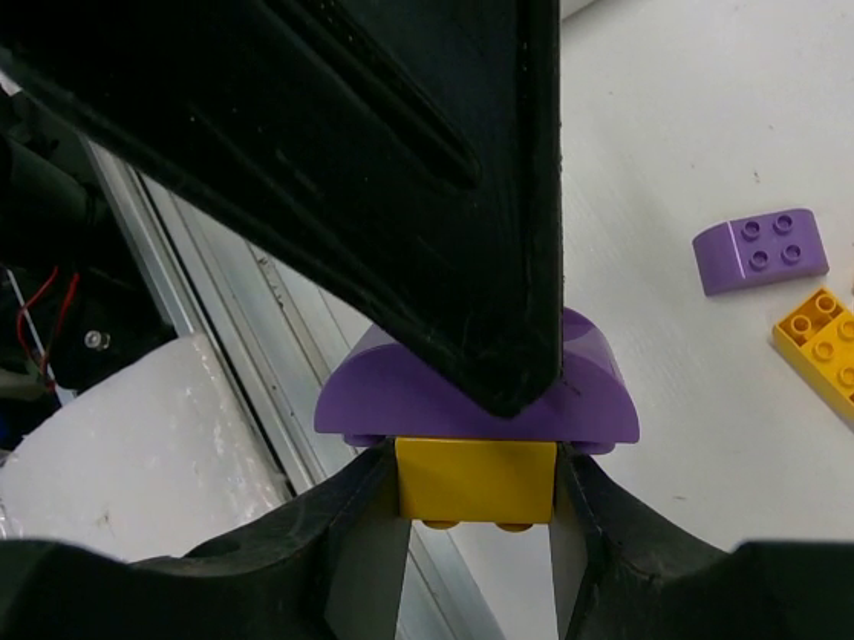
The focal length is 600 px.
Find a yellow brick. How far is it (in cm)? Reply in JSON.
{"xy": [845, 363], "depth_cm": 28.2}
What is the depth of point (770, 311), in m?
0.309
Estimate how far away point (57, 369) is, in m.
0.340
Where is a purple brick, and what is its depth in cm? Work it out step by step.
Location: (767, 248)
Opposite edges: (698, 262), (821, 239)
Apparent span = sqrt((821 - 698)**2 + (262 - 239)**2) = 125 px
Real span ~ 6.0 cm
Distance from the camera = focal length * real span / apparent span = 600 * 6.0 / 125 = 28.8 cm
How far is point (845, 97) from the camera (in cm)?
32.7
